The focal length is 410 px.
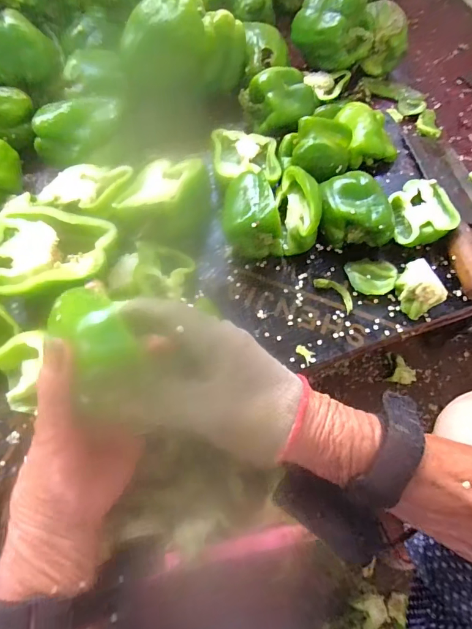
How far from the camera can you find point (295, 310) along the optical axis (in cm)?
41.8

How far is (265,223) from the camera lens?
389 mm

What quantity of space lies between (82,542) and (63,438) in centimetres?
7.0

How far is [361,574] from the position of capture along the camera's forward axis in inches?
24.05

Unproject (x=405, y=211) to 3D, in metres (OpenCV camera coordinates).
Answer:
(0.192, -0.116, 0.454)

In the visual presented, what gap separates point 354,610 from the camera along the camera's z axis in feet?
1.903

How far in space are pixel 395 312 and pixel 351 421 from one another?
222 millimetres

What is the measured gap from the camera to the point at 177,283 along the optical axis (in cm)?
40.8

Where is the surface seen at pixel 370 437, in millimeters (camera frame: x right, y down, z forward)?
(76, 69, 228)

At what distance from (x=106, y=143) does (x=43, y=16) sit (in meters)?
0.230

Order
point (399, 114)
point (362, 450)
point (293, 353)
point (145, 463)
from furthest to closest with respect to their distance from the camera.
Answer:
point (399, 114), point (145, 463), point (293, 353), point (362, 450)

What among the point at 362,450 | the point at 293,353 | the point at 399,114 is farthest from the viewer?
the point at 399,114

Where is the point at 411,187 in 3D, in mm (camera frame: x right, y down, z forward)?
(201, -147, 461)

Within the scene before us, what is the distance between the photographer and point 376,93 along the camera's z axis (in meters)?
0.601

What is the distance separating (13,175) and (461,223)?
49.4 centimetres

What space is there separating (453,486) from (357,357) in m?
0.185

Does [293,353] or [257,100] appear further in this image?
[257,100]

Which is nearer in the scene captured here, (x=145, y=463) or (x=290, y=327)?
(x=290, y=327)

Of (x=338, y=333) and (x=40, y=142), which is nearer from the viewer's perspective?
(x=338, y=333)

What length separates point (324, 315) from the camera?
16.36 inches

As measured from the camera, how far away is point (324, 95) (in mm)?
557

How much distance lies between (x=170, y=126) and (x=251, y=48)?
0.161 meters

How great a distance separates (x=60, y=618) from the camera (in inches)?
9.05
